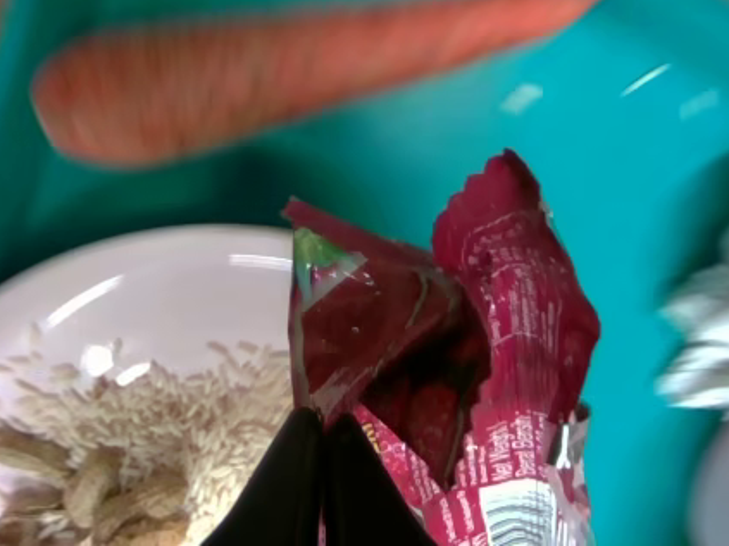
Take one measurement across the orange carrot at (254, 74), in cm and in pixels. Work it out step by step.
True span ≈ 12.3 cm
Edge pixels: (38, 115), (585, 13)
Apparent span = √((585 − 38)² + (115 − 13)²) = 556 px
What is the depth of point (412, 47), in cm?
12.0
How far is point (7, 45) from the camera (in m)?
0.116
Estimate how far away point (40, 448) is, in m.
0.160
